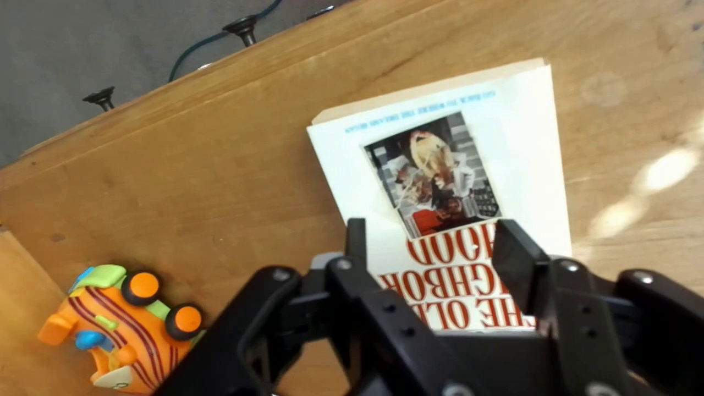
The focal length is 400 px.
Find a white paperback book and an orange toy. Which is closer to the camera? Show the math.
White paperback book: at (523, 142), depth: about 17.1 cm
Orange toy: at (127, 329), depth: about 30.8 cm
Depths: 17.1 < 30.8
Closer to the camera: white paperback book
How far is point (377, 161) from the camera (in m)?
0.19
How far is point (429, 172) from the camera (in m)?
0.19
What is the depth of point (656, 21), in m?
0.15
